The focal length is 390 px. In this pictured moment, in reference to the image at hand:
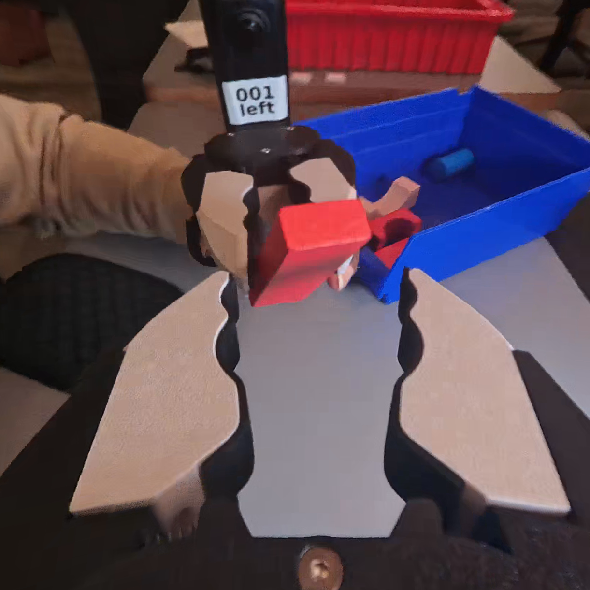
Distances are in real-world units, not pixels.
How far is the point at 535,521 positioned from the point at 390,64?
0.831m

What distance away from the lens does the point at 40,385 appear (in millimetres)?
333

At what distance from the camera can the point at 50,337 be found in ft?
1.118

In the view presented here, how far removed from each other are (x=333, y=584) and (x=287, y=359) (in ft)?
0.981

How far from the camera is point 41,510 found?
63 mm

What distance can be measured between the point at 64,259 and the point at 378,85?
583mm

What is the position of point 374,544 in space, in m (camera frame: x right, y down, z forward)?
(0.011, 0.034, 0.051)

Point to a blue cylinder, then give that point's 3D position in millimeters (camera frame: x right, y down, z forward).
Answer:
(451, 161), at (212, -179, 510)

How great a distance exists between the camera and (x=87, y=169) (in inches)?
15.56

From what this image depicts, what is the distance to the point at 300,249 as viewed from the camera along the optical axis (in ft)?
0.401

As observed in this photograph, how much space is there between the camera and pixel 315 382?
0.332 metres

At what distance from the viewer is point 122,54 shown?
98.4 centimetres

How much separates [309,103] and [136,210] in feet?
1.444

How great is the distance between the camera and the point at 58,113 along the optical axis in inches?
16.46

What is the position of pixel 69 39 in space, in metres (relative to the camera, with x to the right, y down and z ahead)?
(-1.723, -1.978, 3.161)

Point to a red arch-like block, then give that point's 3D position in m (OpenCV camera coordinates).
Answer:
[396, 229], at (0.118, -0.075, 0.439)

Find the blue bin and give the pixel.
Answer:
(509, 206)

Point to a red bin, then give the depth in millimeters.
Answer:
[383, 35], 692 millimeters
